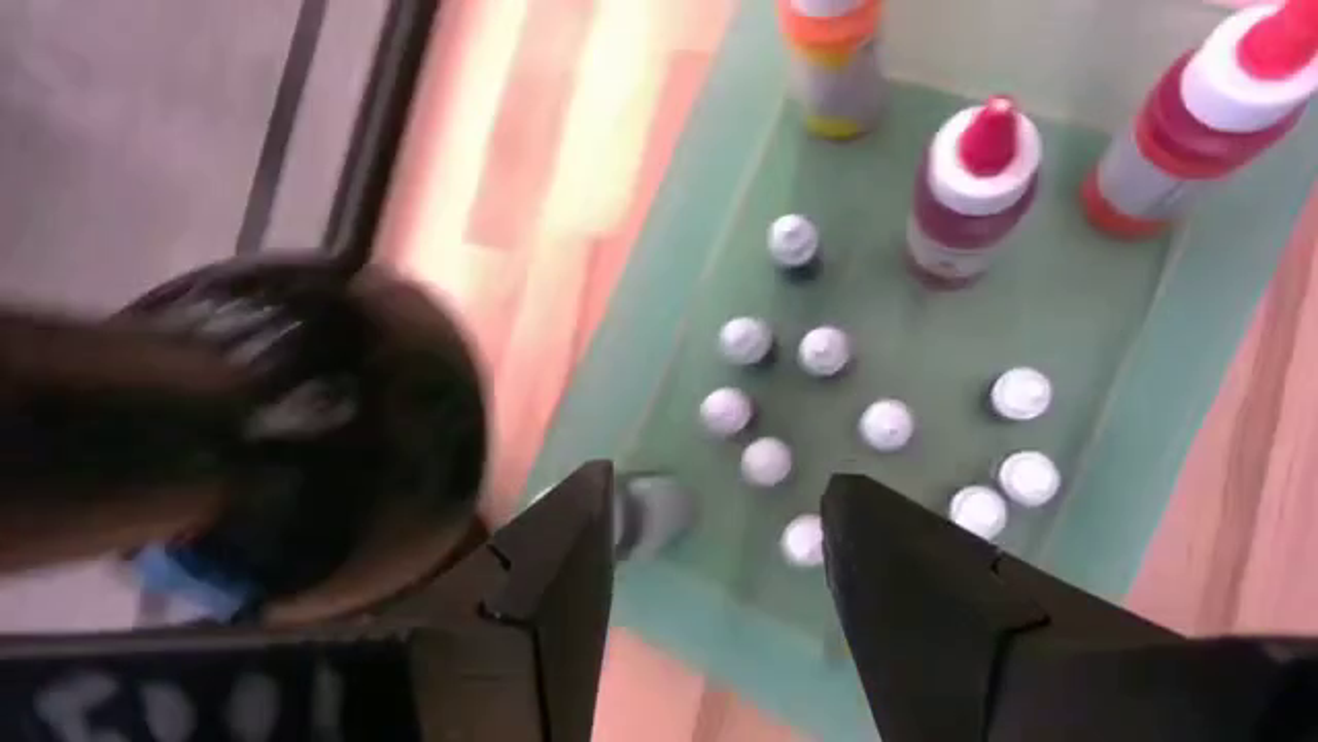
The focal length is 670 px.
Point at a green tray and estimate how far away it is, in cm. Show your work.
Position in the image: (1100, 310)
Endpoints: (643, 239), (1174, 479)
Size in pixels = sqrt((1174 - 643)^2 + (479 - 239)^2) = 583 px
Actual size ≈ 23.1 cm
Depth = focal length * actual size / size in pixels = 670 * 23.1 / 583 = 26.5 cm
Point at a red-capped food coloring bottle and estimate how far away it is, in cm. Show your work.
Position in the image: (977, 182)
Endpoints: (924, 160), (1013, 223)
Size in pixels = sqrt((1013 - 924)^2 + (223 - 160)^2) = 109 px
Actual size ≈ 3.1 cm
Depth = focal length * actual size / size in pixels = 670 * 3.1 / 109 = 19.1 cm
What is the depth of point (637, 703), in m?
0.287
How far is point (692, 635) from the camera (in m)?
0.283
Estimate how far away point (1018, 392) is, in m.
0.220
